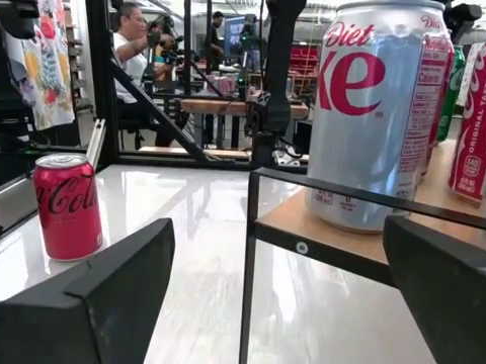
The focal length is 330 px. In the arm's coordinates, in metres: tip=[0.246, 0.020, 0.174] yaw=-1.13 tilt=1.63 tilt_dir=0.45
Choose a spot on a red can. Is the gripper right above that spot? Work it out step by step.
Red can: at (63, 175)
Where the gripper would land: below the image
Offset right in the image ≈ -0.220 m
Offset up in the image ≈ 0.256 m
Image right, in the arm's axes = (cos(yaw), sin(yaw)) = (cos(-1.13), sin(-1.13)) = (0.427, -0.904)
Image up, in the arm's axes = (-sin(yaw), cos(yaw)) = (0.904, 0.427)
Move = offset right × image right + offset up × image up = -0.220 × (0.427, -0.904) + 0.256 × (0.904, 0.427) = (0.137, 0.308) m
Goal = tip + move = (0.246, 0.020) + (0.137, 0.308) = (0.383, 0.328) m
Length of the move = √(0.137² + 0.308²) = 0.337 m
Lined up (within 0.02 m)? 0.337 ≥ 0.02, so no
